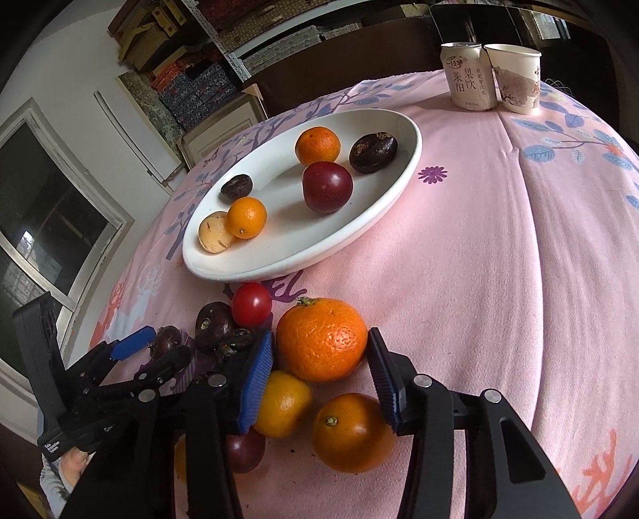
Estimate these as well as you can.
lens-to-large tangerine at pixel (x=322, y=344) distance (millimeters): 102
camera depth of the smaller orange at pixel (x=352, y=432) (millimeters): 74
the spot at pixel (x=269, y=216) depth from viewpoint (millimeters): 235
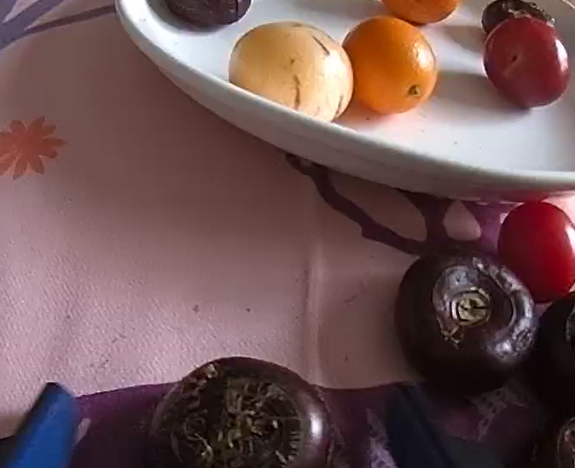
lens-to-spot at pixel (x=545, y=105) distance (millimeters): 227
camera depth of the spot at pixel (x=563, y=167) (millimeters): 192
the spot at pixel (x=464, y=125) depth from viewpoint (millimeters): 203
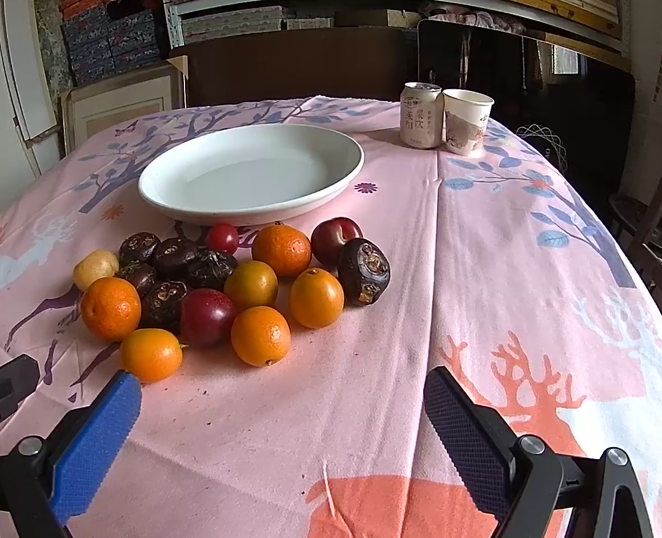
lens-to-empty white plate at pixel (x=251, y=172) distance (millimeters): 410
camera depth of the drink can at pixel (x=422, y=114) (millimeters): 445
the paper cup at pixel (x=466, y=120) depth from viewpoint (millimeters): 420
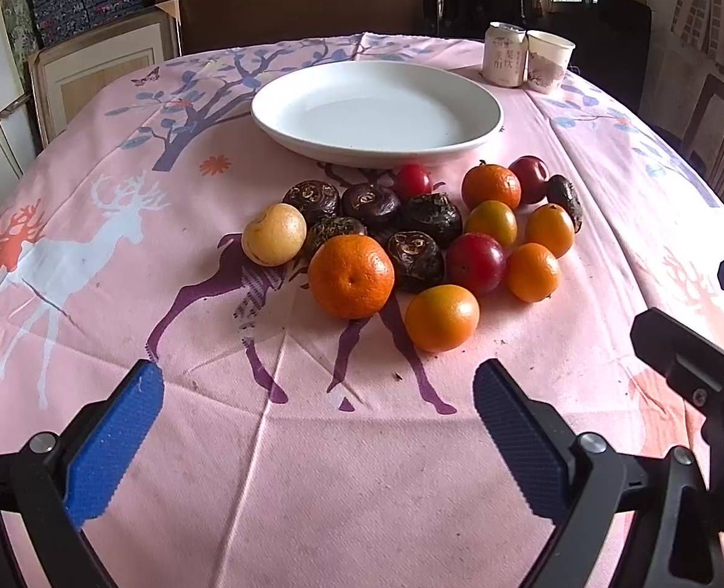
lens-to-white plate at pixel (x=377, y=112) distance (millimeters): 380
camera depth of the spot at pixel (x=557, y=19) (millimeters): 1690
the spot at pixel (x=178, y=94) depth from viewpoint (millimeters): 451
